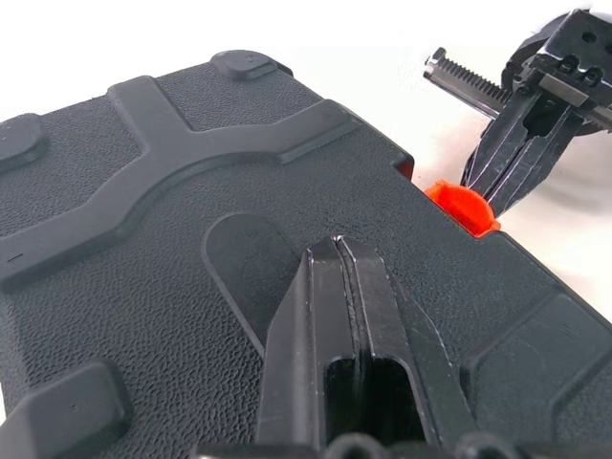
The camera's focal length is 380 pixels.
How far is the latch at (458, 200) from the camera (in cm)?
13.7
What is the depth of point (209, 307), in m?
0.097
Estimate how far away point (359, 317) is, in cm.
6.3
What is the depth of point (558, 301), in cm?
10.7
